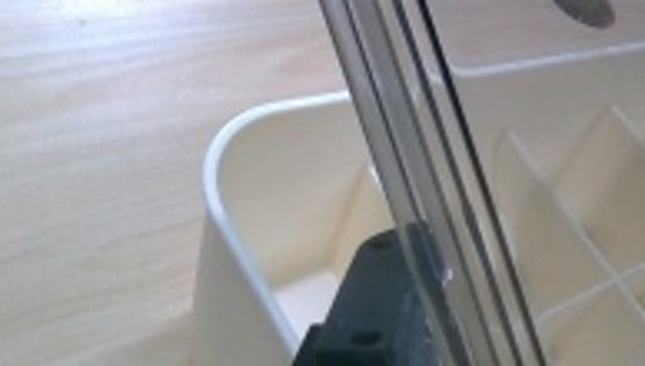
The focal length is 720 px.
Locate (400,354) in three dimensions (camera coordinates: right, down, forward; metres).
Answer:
(0.008, 0.018, 0.076)

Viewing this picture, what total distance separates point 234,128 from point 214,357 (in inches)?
2.44

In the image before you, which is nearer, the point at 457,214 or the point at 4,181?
the point at 457,214

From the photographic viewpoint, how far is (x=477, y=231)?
0.08 metres

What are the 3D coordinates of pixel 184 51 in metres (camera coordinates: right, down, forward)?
(-0.049, -0.049, 0.291)

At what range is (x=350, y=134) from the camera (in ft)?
0.65

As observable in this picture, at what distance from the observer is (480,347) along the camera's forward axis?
8.0 cm

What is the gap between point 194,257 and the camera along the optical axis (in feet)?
0.78

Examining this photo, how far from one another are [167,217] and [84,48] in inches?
2.97

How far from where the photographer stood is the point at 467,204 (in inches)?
3.22

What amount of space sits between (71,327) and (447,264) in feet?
0.52

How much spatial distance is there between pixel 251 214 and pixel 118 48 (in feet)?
0.36

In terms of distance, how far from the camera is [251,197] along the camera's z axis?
0.647ft

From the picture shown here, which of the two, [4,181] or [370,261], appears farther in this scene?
[4,181]

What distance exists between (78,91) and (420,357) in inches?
8.25

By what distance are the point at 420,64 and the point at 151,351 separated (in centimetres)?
15.6

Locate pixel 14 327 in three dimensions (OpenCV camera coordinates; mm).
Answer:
(-80, 39, 210)

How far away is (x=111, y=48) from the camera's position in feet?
0.93

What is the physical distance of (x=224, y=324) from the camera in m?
0.17

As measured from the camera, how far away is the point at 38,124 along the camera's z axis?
253 millimetres
